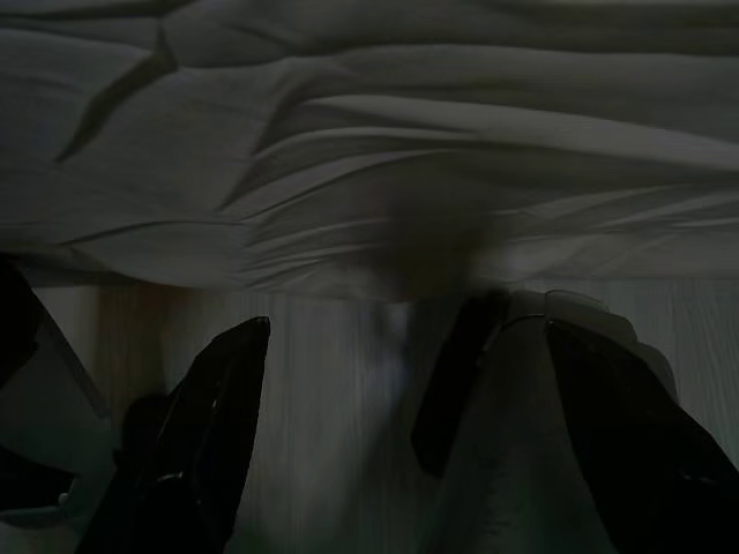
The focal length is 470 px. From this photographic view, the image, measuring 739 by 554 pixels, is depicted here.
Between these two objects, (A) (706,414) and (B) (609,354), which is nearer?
(B) (609,354)

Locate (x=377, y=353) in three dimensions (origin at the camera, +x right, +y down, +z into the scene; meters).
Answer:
(0.008, 0.090, 0.526)

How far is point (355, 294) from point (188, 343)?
20.9 centimetres

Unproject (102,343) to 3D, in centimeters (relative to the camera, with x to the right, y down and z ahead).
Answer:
(-32.1, 8.2, 55.4)

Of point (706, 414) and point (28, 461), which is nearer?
point (28, 461)

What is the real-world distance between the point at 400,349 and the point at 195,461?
462mm

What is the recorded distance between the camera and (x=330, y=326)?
0.535m

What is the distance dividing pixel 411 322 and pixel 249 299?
7.49 inches

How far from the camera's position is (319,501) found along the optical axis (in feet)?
1.678

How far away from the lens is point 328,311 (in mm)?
536

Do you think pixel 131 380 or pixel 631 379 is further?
pixel 131 380

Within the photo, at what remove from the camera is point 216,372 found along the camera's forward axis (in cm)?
8.4

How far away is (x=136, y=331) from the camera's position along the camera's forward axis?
1.822 feet

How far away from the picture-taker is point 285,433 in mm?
527

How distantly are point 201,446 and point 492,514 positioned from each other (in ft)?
0.298

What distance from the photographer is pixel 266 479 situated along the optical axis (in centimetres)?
52.2

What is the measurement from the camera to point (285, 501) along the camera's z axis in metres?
0.517

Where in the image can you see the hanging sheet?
(370, 139)
